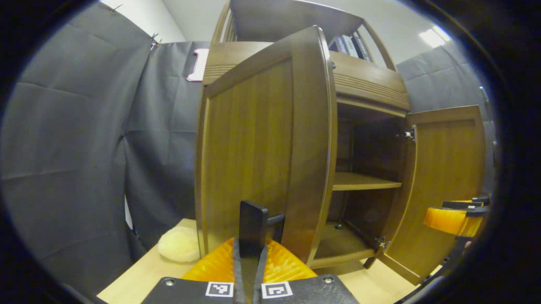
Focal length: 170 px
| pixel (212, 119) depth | 12.6 inches |
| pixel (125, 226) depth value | 22.3 inches |
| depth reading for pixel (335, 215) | 28.7 inches |
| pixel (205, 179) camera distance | 13.1 inches |
